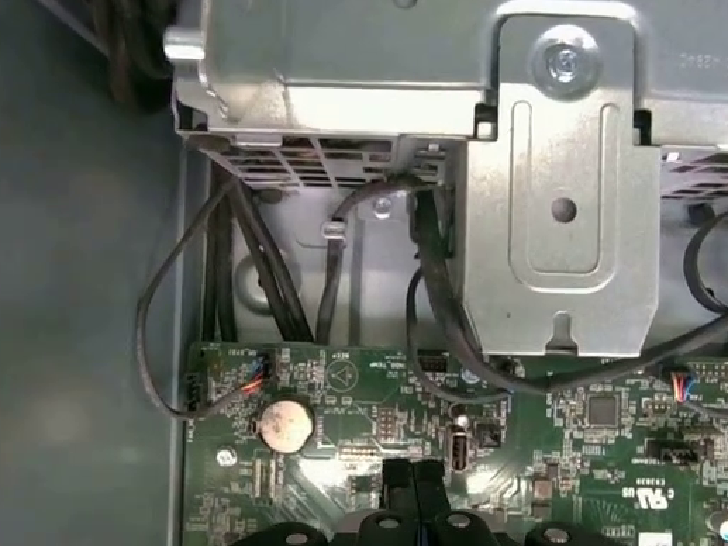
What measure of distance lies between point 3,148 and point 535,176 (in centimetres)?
11.6

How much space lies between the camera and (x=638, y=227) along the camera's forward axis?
13.5 cm

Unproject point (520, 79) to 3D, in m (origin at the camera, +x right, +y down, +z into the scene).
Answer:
(0.038, -0.048, 0.135)

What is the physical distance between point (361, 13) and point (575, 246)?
0.256 feet

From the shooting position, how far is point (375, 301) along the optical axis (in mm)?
232

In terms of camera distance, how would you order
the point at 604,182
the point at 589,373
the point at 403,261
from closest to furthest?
the point at 604,182, the point at 589,373, the point at 403,261

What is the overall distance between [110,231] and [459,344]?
0.103 m

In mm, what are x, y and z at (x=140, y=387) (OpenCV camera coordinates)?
(-73, 37, 183)

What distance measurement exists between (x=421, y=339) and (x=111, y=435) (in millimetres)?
116

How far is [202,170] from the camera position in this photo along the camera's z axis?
0.723ft

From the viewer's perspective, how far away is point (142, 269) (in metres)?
0.182

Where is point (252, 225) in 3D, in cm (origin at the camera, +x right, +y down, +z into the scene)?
(-4.4, -1.9, 22.5)

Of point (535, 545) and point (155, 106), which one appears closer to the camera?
point (535, 545)

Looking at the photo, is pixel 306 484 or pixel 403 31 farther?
pixel 306 484

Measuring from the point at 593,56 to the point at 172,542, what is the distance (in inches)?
8.54

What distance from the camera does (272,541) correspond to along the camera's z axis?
0.106 meters

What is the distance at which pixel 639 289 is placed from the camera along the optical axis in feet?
0.441

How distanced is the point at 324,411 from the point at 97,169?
0.119 m

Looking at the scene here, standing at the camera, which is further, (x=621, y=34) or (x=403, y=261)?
(x=403, y=261)

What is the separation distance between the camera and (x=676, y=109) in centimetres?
13.7

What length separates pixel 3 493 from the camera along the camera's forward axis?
113 mm

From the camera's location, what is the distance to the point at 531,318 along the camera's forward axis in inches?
5.31

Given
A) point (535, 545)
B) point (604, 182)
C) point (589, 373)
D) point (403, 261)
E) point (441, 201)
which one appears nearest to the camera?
point (535, 545)
